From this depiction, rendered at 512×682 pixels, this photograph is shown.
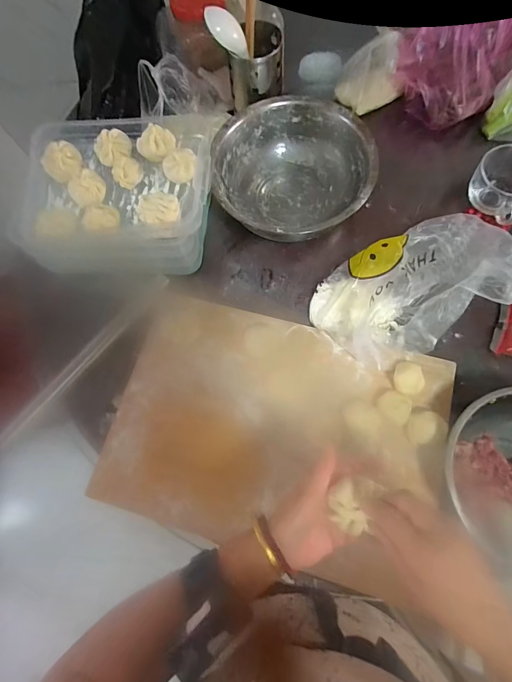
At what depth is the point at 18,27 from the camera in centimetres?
125.8

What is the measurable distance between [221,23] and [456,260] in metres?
0.55

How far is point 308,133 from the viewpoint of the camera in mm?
655

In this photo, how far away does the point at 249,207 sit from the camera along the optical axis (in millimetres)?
666

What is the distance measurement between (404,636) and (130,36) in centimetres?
105.7

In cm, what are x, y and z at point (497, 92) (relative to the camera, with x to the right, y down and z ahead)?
(45.3, -46.8, 63.9)

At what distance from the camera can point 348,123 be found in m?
0.59

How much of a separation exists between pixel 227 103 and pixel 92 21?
0.29 metres

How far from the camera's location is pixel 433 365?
536mm

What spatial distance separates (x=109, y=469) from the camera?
520 millimetres

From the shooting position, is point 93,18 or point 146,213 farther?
point 93,18

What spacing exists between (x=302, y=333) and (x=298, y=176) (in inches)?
13.39

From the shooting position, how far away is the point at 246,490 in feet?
1.65

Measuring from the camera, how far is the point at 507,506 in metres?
0.47

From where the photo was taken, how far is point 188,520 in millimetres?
492

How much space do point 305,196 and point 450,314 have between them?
0.35 m

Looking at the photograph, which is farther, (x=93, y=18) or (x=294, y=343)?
(x=93, y=18)

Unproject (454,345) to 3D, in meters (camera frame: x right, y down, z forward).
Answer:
(0.331, 0.007, 0.569)

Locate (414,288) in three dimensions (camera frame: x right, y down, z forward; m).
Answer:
(0.232, -0.077, 0.499)

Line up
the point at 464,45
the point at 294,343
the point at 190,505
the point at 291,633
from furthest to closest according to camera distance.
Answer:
the point at 464,45, the point at 294,343, the point at 190,505, the point at 291,633

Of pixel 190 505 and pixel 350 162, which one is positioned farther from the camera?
pixel 350 162

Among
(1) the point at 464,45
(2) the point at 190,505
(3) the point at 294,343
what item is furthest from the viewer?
(1) the point at 464,45

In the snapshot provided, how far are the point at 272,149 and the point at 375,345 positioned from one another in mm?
446
